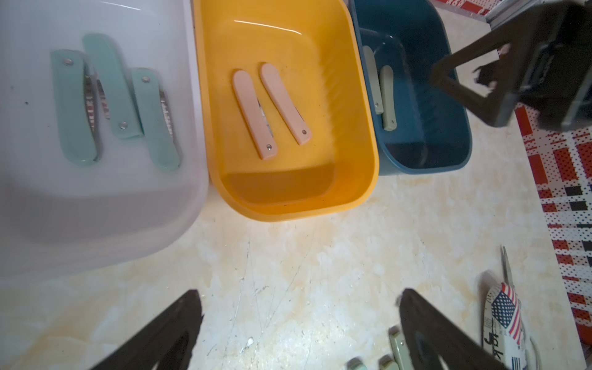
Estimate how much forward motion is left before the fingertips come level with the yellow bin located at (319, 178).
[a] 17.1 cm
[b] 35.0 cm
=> [a]
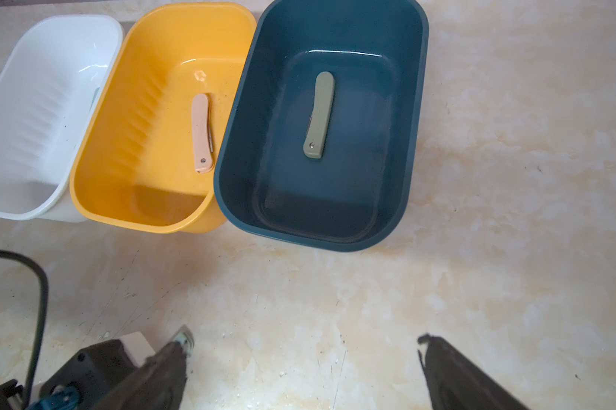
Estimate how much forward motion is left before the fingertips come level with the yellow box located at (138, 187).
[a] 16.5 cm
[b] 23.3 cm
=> [b]
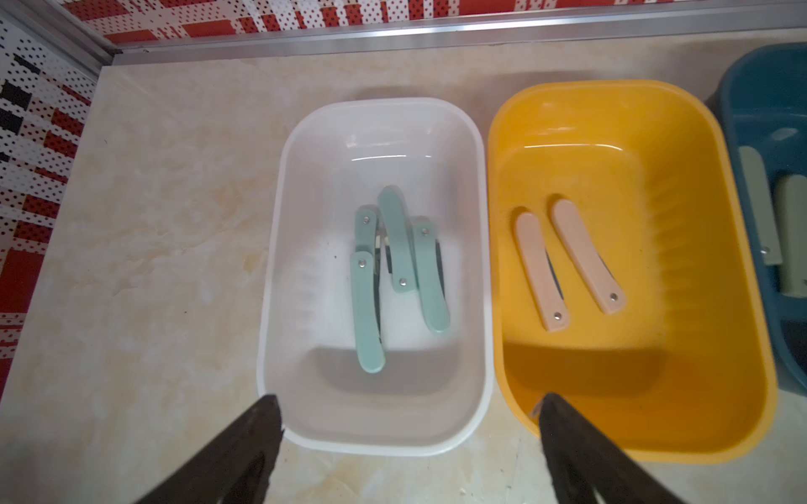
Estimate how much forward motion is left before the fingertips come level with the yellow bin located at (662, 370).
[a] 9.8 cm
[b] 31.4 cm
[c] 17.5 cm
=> [a]
